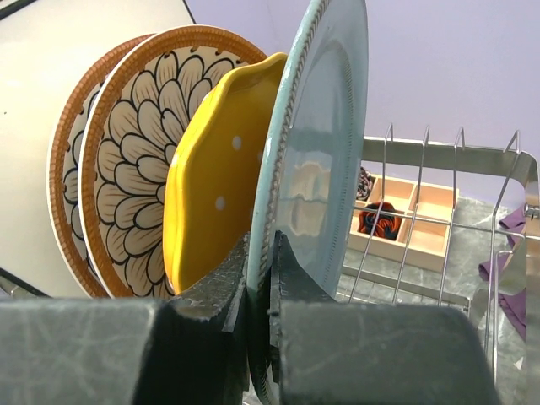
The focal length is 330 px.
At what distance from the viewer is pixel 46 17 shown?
17.9 centimetres

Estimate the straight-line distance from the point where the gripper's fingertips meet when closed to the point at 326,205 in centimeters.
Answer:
7.3

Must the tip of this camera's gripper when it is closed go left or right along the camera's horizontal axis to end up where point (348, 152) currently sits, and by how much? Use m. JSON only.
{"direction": "right", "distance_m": 0.051}

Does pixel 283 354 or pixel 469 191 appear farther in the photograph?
pixel 469 191

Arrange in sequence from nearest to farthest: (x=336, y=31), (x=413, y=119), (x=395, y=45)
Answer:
(x=336, y=31) < (x=395, y=45) < (x=413, y=119)

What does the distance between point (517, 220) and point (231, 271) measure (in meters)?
0.64

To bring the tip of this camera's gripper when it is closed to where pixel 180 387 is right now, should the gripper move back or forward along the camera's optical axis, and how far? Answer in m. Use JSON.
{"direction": "back", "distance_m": 0.107}

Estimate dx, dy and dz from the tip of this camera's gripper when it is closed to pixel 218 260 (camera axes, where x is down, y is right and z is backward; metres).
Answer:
(0.011, -0.023, -0.015)

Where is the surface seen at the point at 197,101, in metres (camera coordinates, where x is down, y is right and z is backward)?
(-0.068, -0.054, -0.226)

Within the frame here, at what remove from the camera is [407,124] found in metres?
0.65

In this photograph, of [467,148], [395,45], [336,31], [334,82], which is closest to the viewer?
[336,31]

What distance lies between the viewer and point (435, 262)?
0.57 m

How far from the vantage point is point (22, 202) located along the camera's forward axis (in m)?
0.17

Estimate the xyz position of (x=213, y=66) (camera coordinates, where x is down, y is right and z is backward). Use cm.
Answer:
(-9.1, -4.2, -22.3)

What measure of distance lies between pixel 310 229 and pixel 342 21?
0.11 meters

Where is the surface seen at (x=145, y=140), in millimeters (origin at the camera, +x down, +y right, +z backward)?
(-36, -78, -195)

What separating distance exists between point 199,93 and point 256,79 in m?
0.06

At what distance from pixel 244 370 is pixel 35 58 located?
0.633ft

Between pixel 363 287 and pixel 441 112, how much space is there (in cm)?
34.2

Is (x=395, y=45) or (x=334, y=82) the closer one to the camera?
(x=334, y=82)

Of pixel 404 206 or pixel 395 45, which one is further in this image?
pixel 404 206

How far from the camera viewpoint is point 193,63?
0.21m

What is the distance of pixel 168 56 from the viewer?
0.19 meters

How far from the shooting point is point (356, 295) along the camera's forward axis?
589mm

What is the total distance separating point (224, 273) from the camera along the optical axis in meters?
0.10

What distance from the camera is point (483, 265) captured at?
0.55m

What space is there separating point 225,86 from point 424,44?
486 mm
